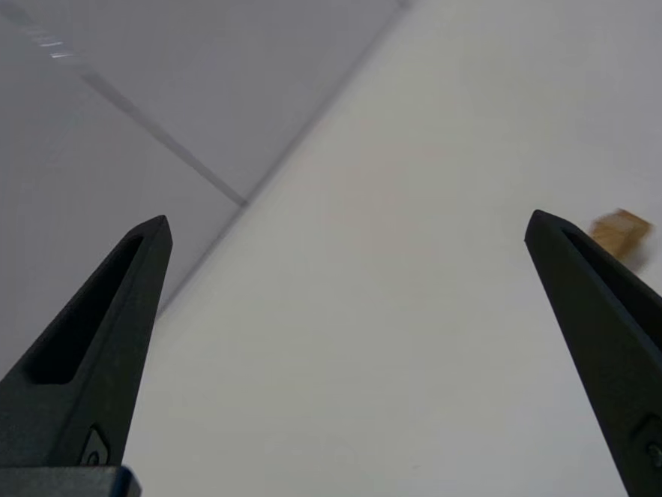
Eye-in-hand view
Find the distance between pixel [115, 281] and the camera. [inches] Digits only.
3.9
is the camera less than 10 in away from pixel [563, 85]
no
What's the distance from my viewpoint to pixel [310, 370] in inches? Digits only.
21.9
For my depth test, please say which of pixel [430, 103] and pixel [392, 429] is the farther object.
pixel [430, 103]
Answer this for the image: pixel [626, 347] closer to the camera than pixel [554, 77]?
yes
